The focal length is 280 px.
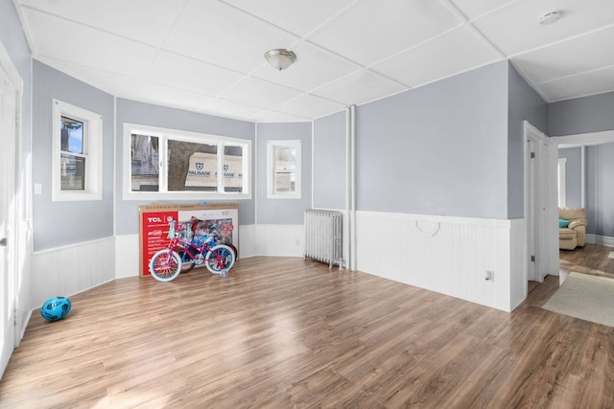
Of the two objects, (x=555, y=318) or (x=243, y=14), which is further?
(x=555, y=318)

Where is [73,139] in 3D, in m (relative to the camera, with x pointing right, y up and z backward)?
(-3.12, 0.87, -3.75)

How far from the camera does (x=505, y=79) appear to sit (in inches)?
120

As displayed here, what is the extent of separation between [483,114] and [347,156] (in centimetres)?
205

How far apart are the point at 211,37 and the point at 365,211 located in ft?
10.4

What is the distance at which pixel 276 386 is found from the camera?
1856 millimetres

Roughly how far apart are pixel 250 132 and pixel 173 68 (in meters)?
2.38

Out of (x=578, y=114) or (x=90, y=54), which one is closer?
(x=90, y=54)

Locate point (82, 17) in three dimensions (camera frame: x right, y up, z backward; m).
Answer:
(-1.90, 1.58, -2.38)

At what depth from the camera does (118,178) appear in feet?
14.0

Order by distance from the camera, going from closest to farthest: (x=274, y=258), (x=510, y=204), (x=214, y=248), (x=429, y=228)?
1. (x=510, y=204)
2. (x=429, y=228)
3. (x=214, y=248)
4. (x=274, y=258)

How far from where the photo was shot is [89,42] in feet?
9.06

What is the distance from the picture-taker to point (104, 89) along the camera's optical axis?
3.99 meters

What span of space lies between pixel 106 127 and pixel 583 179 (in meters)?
10.3

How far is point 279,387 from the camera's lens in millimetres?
1846

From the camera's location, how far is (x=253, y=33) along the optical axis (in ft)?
8.42

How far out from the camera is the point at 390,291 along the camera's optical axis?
12.0 ft

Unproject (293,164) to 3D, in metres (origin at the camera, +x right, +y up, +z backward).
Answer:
(-0.29, 0.83, -5.80)

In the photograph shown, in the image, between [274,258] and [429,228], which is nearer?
[429,228]

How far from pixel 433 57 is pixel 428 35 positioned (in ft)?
1.60

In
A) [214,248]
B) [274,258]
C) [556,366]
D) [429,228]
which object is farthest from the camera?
[274,258]

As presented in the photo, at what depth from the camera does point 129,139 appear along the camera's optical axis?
4.36 meters

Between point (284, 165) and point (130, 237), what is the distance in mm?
3000
